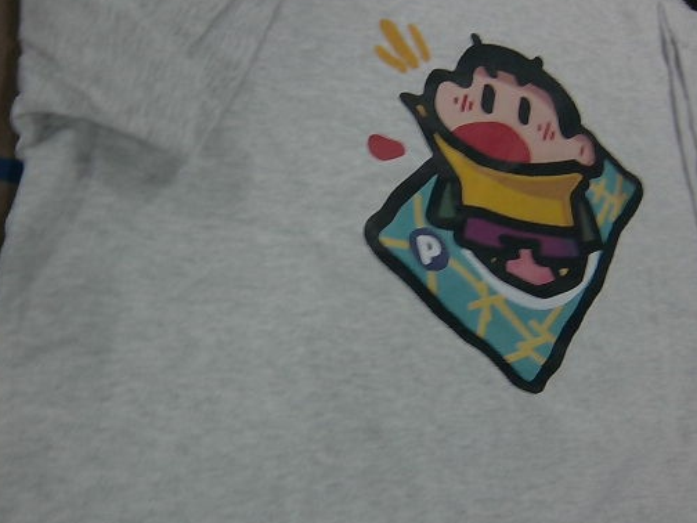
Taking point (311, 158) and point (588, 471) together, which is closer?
point (311, 158)

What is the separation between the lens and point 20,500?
9.15 inches

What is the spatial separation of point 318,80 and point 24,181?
15.3cm

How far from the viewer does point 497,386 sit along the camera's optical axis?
0.357 m

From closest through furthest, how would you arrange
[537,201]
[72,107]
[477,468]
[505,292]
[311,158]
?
1. [72,107]
2. [311,158]
3. [477,468]
4. [505,292]
5. [537,201]

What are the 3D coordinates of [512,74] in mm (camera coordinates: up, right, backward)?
(118, 103, -414)

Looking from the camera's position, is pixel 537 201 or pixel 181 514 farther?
pixel 537 201

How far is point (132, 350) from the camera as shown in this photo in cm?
26.2

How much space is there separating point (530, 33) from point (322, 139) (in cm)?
19.2

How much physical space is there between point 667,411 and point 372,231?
240mm

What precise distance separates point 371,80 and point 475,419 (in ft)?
0.627

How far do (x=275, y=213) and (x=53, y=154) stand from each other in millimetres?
101

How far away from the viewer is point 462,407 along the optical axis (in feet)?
1.123

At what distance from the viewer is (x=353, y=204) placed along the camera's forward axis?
1.078 ft

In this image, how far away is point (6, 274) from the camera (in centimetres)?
24.5

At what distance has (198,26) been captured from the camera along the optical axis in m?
0.304

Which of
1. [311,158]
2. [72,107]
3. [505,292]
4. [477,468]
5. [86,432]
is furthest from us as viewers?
[505,292]

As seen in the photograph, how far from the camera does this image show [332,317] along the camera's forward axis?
313mm

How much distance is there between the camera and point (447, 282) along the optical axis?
0.355 m

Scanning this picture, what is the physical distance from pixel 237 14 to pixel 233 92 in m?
0.043

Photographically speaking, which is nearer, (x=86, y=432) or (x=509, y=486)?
(x=86, y=432)

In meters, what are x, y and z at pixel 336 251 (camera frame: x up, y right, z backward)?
(0.005, -0.006, -0.323)

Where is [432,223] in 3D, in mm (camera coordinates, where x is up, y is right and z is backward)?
(21, 46, -358)
